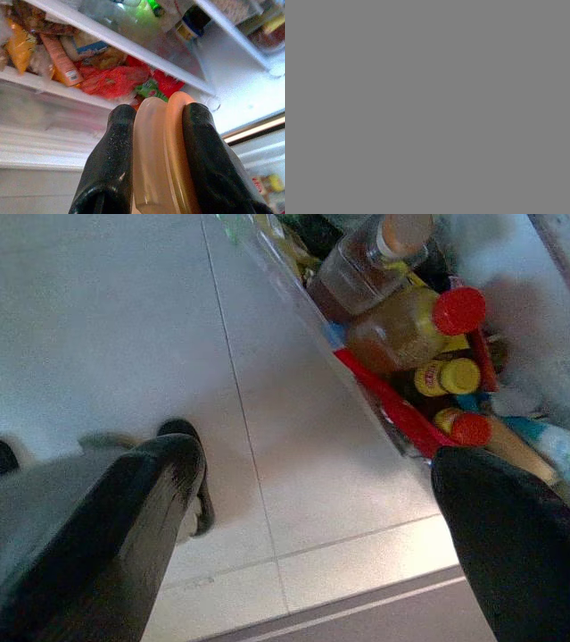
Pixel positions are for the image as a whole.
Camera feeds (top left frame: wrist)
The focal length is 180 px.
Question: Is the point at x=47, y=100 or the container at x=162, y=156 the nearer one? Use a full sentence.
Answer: In the depth comparison of the point at x=47, y=100 and the container at x=162, y=156, the closer one is the container at x=162, y=156.

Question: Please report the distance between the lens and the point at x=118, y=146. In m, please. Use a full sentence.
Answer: The distance between the lens and the point at x=118, y=146 is 0.066 meters.

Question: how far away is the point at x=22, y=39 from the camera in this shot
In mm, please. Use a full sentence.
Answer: The z-distance from the camera to the point at x=22, y=39 is 417 millimeters.

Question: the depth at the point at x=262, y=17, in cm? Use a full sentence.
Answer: From the viewpoint of this photo, the point at x=262, y=17 is 37.7 centimeters away.

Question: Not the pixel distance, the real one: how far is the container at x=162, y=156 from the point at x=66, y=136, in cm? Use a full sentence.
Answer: Measured in 3D, the distance from the container at x=162, y=156 to the point at x=66, y=136 is 72.0 centimeters.

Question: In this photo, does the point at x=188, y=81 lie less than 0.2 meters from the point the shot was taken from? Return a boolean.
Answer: False

